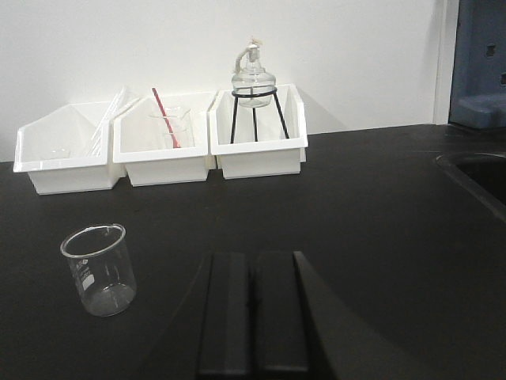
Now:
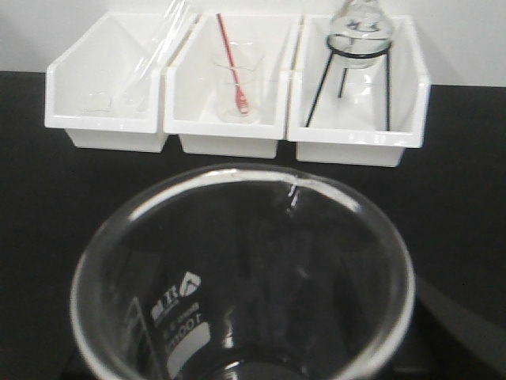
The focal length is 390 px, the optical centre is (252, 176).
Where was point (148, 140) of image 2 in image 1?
[100, 176]
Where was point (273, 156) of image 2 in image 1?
[205, 178]
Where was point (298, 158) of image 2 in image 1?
[225, 177]
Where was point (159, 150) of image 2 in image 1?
[110, 187]
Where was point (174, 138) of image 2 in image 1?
[123, 180]
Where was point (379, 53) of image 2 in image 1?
[268, 93]
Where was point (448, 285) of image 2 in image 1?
[338, 223]
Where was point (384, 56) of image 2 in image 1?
[272, 95]
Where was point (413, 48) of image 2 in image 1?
[294, 94]
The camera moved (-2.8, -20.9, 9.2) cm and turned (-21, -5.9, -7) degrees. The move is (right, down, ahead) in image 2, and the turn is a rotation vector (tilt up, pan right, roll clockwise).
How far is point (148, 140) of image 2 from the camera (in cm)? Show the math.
Match in image 1: (100, 176)
Lens distortion: small
With the camera's turn undone = (100, 176) rotated by (21, 5.9, 7) degrees = (145, 12)
Parallax in y = 12 − 140 = -128 px
Pixels from centre = 12 − 176 = -164 px
Depth = (focal length × move down − pixels from centre × move ahead) ÷ parallax = (390 × (-20.9) − (-164) × 9.2) ÷ (-128) = (-8151 − (-1508.8)) ÷ (-128) = -6642.2 ÷ (-128) = 51.9 cm
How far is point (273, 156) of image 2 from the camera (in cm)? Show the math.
Match in image 1: (205, 178)
Lens distortion: small
With the camera's turn undone = (205, 178) rotated by (21, 5.9, 7) degrees = (253, 26)
Parallax in y = 26 − 156 = -130 px
Pixels from centre = 26 − 176 = -150 px
Depth = (focal length × move down − pixels from centre × move ahead) ÷ parallax = (390 × (-20.9) − (-150) × 9.2) ÷ (-130) = (-8151 − (-1380)) ÷ (-130) = -6771 ÷ (-130) = 52.1 cm
